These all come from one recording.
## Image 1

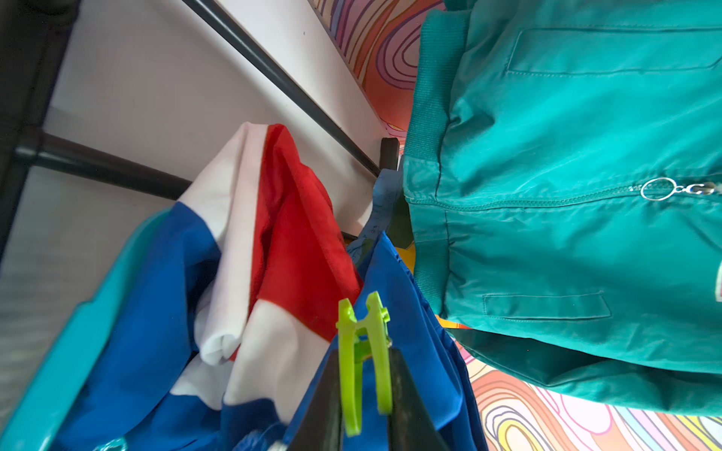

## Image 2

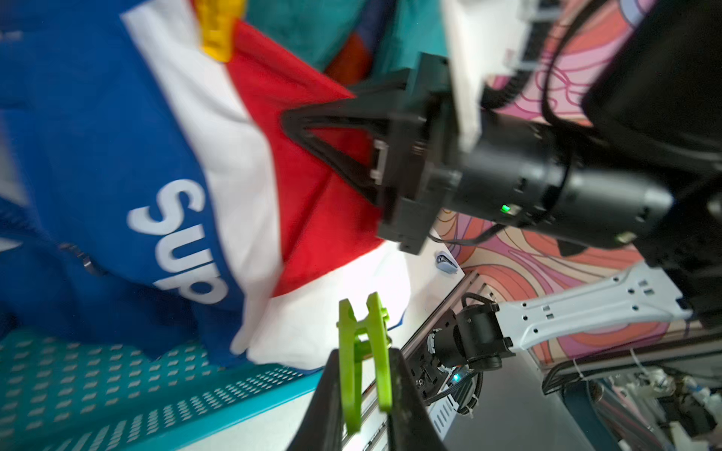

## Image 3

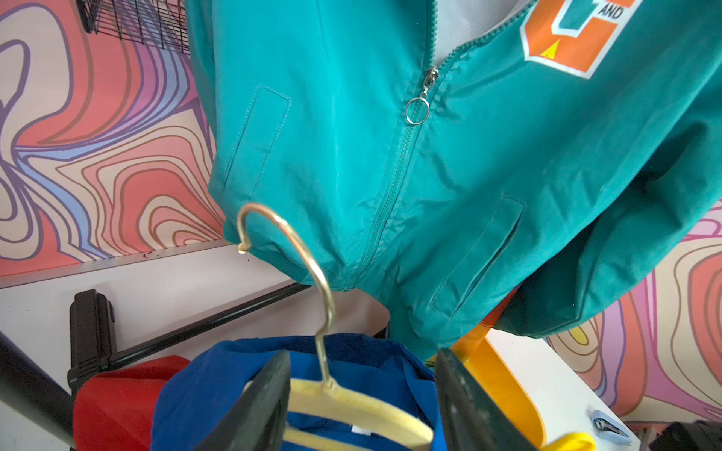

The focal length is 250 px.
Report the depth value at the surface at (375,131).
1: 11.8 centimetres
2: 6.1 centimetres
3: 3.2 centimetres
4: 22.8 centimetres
4

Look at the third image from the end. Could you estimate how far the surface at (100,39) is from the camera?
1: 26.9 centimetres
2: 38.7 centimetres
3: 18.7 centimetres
3

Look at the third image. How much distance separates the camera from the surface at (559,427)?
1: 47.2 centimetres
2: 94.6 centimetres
1

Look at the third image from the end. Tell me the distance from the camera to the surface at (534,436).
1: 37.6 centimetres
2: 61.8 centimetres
2

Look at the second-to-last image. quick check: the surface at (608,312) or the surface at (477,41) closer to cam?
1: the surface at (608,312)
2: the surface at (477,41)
2

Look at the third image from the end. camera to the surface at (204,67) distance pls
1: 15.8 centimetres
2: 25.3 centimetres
2

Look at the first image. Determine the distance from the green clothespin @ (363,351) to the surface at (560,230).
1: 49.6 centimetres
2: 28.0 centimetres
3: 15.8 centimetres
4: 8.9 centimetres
2

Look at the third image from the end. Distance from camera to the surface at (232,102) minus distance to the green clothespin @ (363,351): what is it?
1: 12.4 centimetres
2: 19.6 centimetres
2

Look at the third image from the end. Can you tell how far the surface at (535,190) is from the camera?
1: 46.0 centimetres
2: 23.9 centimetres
2

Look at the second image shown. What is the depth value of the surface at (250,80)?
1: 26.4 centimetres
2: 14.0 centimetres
2

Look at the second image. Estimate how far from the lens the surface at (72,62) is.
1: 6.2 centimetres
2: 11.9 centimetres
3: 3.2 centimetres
2

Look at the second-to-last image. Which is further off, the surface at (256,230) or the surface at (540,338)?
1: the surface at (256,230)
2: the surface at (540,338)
2

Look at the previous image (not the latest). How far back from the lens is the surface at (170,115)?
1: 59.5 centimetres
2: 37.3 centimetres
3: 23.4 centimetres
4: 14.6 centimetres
4

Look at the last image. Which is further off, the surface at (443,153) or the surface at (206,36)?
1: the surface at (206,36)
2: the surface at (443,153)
2

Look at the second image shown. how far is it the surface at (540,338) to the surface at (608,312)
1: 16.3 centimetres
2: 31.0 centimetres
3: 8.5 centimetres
3

